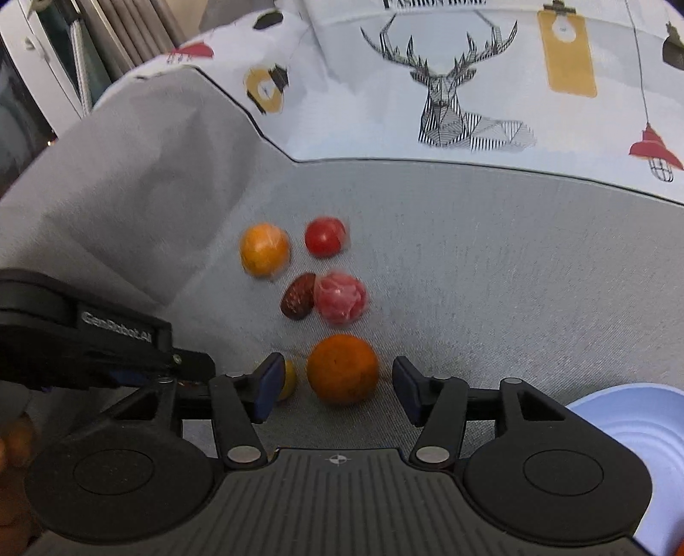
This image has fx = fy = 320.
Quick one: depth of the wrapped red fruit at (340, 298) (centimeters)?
18.5 centimeters.

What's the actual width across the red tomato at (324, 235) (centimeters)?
3.2 centimeters.

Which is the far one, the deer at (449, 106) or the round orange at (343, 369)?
The deer.

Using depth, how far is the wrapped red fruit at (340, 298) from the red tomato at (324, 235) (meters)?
0.058 meters.

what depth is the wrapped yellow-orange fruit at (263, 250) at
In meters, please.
0.223 meters.

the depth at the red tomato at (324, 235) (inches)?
8.8 inches.

